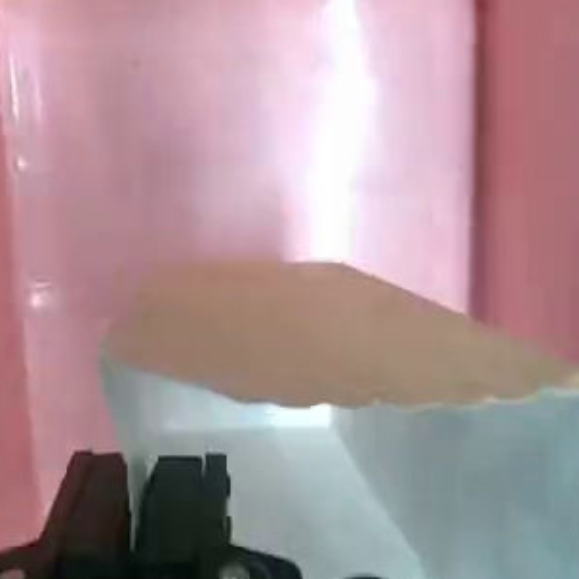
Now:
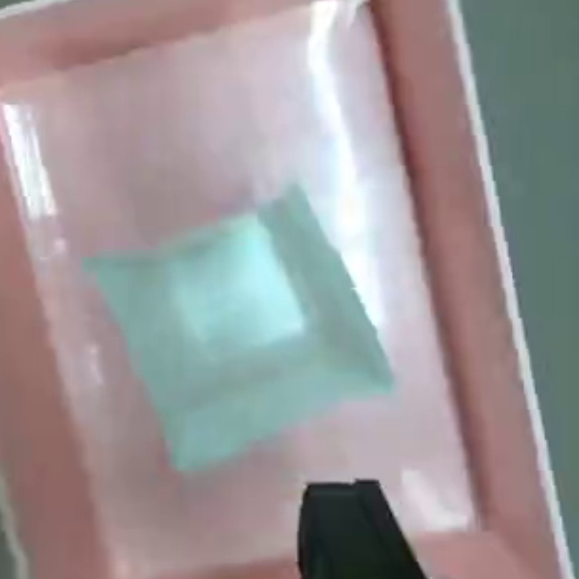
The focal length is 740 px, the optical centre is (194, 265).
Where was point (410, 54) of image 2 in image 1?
[508, 52]
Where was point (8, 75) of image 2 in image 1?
out of view
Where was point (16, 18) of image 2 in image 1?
out of view
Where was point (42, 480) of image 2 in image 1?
out of view
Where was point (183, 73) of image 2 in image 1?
[227, 17]
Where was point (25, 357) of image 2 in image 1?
out of view
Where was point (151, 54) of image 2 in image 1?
out of view
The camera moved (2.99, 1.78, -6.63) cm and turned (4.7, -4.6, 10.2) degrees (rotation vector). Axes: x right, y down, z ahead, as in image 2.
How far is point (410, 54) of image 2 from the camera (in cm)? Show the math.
Same point in image 1: (508, 52)
Lens distortion: small
Without the rotation = (508, 52) rotated by (-4.7, 4.6, -10.2) degrees = (533, 52)
Disparity in x = 533 − 410 = 123 px
Pixels from centre = 533 − 194 = 339 px
Depth = (focal length × move right − pixels from centre × move ahead) ÷ disparity = (740 × 2.99 − 339 × (-6.63)) ÷ 123 = (2212.6 − (-2247.57)) ÷ 123 = 4460.17 ÷ 123 = 36.3 cm
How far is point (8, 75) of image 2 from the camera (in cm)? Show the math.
Same point in image 1: out of view, so can't triangulate
Estimated depth ≈ 39.4 cm
